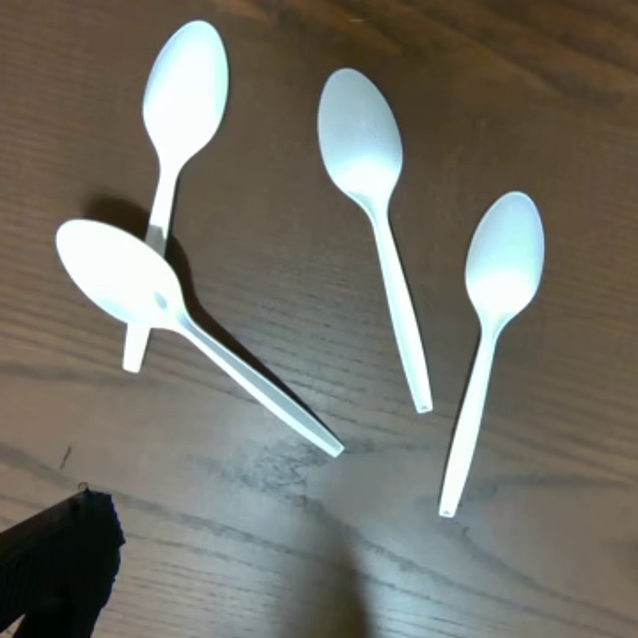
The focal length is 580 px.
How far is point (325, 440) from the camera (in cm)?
29.3
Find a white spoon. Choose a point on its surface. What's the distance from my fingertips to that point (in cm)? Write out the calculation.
Where the fingertips would meet: pixel (375, 524), depth ≈ 9.5 cm
White spoon: pixel (360, 139), depth ≈ 26.6 cm
Ahead = object depth - fingertip depth = 26.6 - 9.5 = 17.1 cm
Right of the fingertips ≈ -0.9 cm
Down from the fingertips ≈ -11.7 cm
Straight-line distance = √(ahead² + right² + down²) = √(17.1² + (-0.9)² + (-11.7)²) = 20.7 cm
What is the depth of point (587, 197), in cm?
27.7
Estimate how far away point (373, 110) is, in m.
0.266
